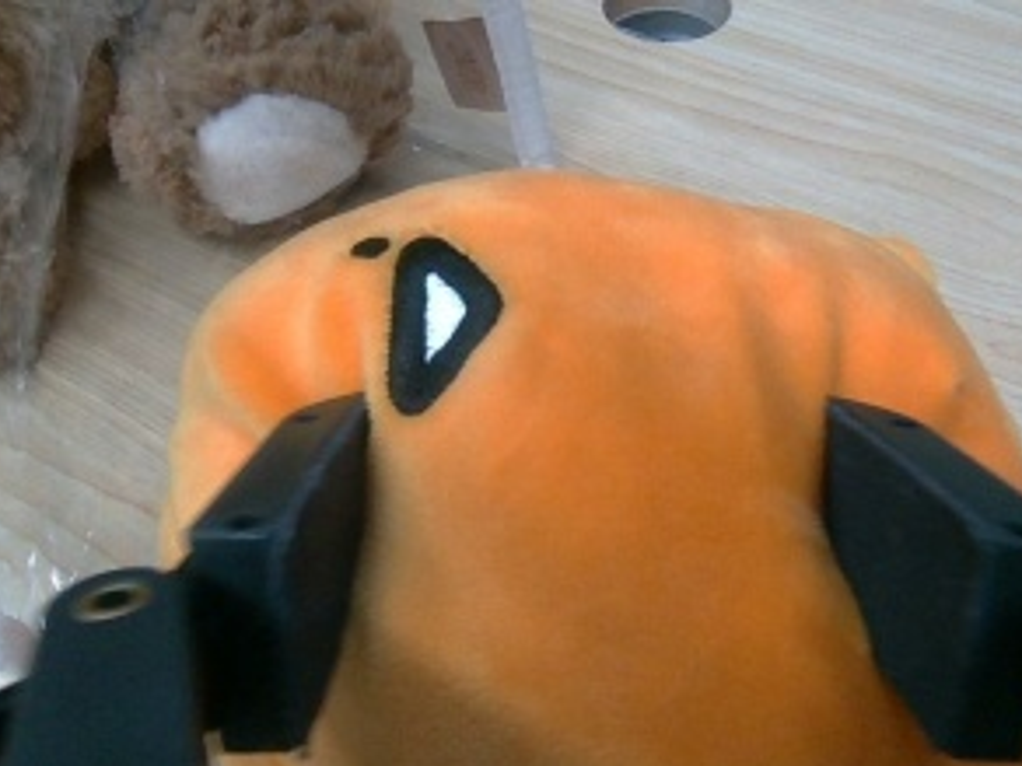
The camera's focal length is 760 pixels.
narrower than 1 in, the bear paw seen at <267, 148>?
no

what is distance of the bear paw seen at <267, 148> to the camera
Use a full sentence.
The distance between the lens and the bear paw seen at <267, 148> is 203 mm.

